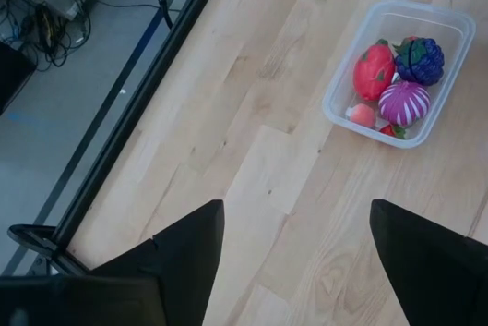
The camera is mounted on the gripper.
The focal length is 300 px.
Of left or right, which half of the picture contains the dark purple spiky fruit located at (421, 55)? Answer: Right
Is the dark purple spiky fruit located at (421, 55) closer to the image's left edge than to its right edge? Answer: No
